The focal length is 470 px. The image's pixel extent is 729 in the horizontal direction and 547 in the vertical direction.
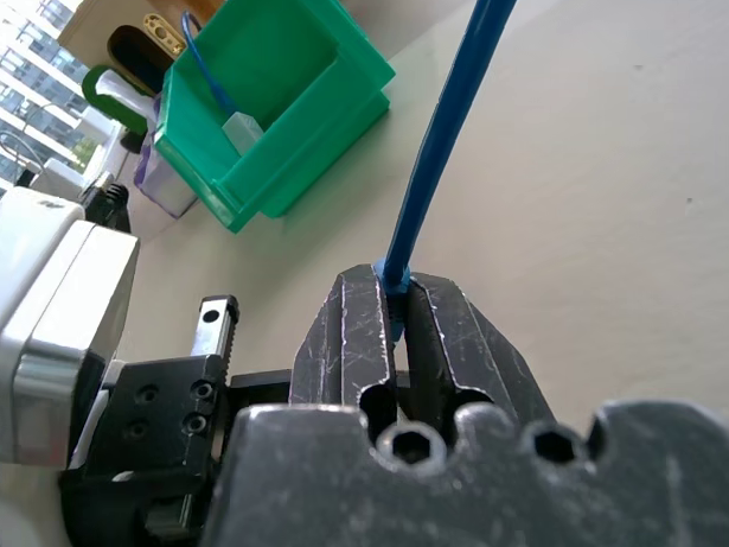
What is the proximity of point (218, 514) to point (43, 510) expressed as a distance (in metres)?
0.086

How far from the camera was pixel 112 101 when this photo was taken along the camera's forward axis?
1.793ft

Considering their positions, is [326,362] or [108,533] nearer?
[326,362]

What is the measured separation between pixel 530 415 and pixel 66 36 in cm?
58.9

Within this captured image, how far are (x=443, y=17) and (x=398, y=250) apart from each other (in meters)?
0.275

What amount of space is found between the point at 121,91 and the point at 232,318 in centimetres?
44.1

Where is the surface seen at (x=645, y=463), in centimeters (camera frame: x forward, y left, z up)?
(4.9, -2.9, -2.0)

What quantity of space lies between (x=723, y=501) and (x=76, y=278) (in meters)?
0.102

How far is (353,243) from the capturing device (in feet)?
0.840

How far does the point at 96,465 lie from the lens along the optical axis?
0.105 meters

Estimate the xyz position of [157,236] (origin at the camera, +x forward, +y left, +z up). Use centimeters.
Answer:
(48.3, 21.6, 3.8)

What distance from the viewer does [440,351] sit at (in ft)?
0.236

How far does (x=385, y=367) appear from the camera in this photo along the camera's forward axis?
6.7 centimetres

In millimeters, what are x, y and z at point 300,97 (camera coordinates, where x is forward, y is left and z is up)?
(275, 38, 104)

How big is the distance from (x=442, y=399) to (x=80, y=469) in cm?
9.0

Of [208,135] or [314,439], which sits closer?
[314,439]

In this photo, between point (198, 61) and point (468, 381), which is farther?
point (198, 61)

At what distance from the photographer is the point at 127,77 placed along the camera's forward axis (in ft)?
1.696

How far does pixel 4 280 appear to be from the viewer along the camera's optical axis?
3.14 inches

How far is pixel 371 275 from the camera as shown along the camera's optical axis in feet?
0.298

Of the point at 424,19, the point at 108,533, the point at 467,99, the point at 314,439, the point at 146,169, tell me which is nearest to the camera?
the point at 314,439

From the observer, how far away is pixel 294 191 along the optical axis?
312 mm

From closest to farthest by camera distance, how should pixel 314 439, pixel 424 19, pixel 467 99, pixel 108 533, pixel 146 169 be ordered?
pixel 314 439, pixel 467 99, pixel 108 533, pixel 424 19, pixel 146 169
